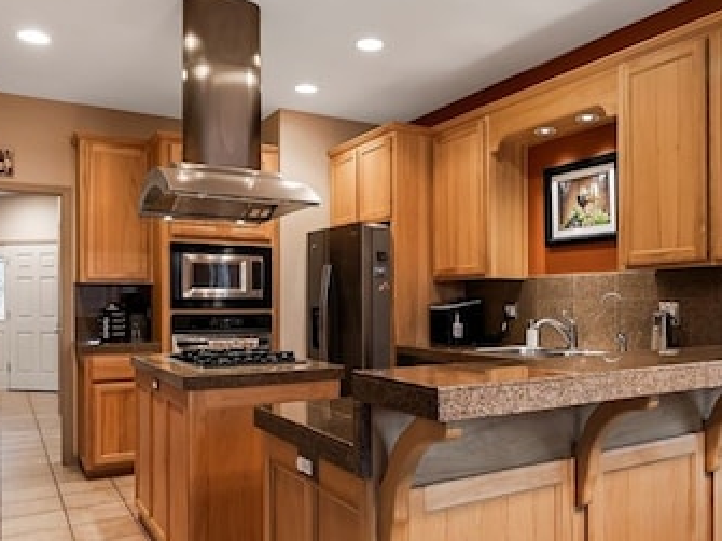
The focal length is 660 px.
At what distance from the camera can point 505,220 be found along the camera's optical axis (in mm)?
4501

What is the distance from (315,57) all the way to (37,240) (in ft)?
22.6

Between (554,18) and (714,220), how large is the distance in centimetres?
156

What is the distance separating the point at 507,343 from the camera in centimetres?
460

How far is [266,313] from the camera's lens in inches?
212

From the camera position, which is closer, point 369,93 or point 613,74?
point 613,74

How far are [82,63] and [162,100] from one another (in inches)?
33.0

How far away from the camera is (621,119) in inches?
133

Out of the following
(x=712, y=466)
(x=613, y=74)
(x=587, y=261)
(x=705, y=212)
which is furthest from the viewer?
(x=587, y=261)

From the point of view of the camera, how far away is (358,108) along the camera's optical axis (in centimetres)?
560

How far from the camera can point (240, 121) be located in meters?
3.59

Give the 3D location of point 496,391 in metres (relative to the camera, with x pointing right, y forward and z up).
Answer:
(0.27, 1.27, -0.24)

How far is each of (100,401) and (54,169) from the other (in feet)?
6.14

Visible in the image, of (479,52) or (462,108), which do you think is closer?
(479,52)

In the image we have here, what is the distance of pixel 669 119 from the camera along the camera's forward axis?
3.13 metres

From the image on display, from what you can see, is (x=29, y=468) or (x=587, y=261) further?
(x=29, y=468)

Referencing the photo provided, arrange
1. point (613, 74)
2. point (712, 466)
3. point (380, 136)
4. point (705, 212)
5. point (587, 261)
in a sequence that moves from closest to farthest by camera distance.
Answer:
point (712, 466) → point (705, 212) → point (613, 74) → point (587, 261) → point (380, 136)

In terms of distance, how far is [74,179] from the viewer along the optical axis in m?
5.51

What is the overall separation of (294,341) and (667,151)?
3.33 meters

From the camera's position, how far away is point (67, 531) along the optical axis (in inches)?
151

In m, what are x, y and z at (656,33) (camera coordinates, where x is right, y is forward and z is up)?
(1.64, 3.61, 1.31)

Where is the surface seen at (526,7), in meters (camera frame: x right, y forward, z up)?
(0.92, 3.64, 1.43)

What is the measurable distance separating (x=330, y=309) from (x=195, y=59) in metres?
2.04
